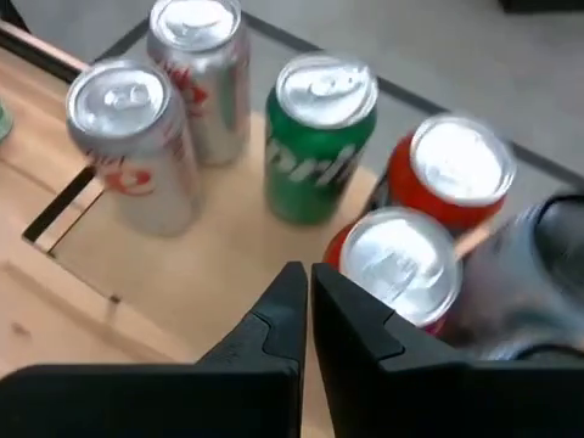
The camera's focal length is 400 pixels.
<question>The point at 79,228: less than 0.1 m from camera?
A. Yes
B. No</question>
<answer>B. No</answer>
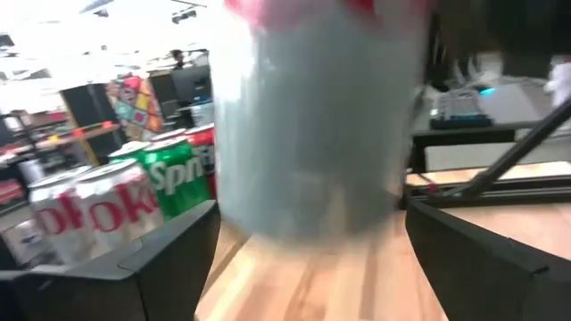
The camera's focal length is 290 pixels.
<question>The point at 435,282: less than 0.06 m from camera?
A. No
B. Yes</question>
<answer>A. No</answer>
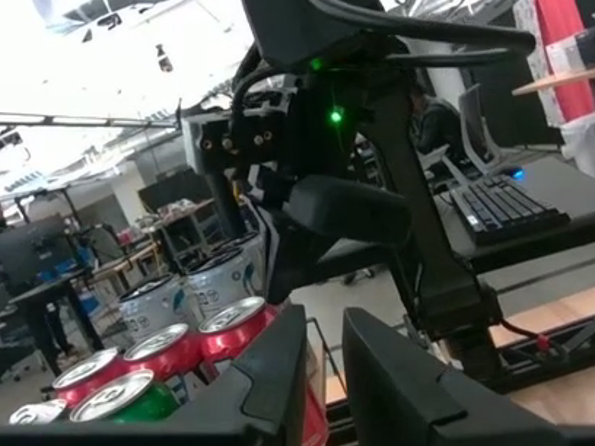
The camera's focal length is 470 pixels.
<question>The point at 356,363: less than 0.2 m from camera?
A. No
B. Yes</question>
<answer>B. Yes</answer>
